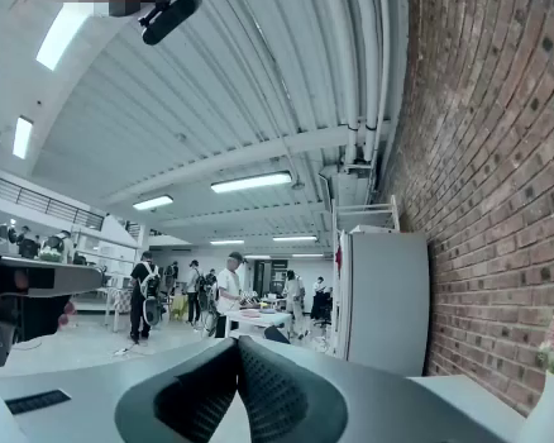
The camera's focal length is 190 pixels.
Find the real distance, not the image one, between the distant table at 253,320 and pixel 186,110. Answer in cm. 258.5 cm
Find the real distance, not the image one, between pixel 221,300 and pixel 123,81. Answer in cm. 291.9 cm
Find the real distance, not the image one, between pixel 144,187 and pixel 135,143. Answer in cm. 110.0 cm
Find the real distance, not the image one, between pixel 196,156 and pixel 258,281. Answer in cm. 311.7 cm
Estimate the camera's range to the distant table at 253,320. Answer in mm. 1903 mm
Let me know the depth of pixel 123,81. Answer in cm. 144.3 cm
